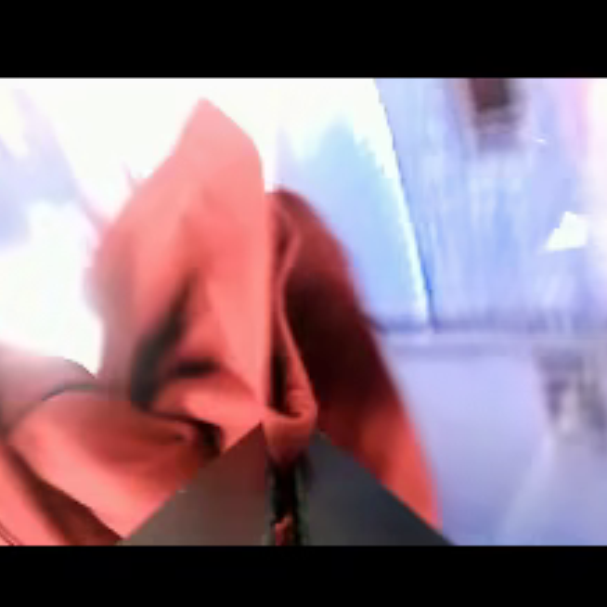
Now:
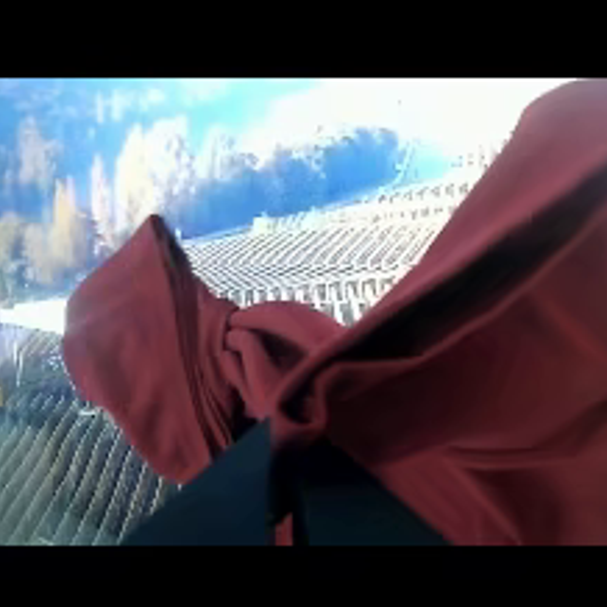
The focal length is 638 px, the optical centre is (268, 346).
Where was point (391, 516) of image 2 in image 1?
on the gripper
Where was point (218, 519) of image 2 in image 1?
on the gripper
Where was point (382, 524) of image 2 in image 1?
on the gripper
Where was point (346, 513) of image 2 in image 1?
on the gripper
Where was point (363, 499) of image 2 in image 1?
on the gripper
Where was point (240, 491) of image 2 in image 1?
on the gripper
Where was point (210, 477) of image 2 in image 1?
on the gripper
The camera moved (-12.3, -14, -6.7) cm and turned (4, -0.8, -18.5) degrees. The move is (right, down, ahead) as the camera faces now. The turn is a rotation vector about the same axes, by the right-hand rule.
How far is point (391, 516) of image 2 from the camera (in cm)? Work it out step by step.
Match in image 1: it moves with the camera, so can't triangulate
Depth ≈ 10.7 cm
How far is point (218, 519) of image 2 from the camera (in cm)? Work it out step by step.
Match in image 1: it moves with the camera, so can't triangulate
Depth ≈ 10.6 cm
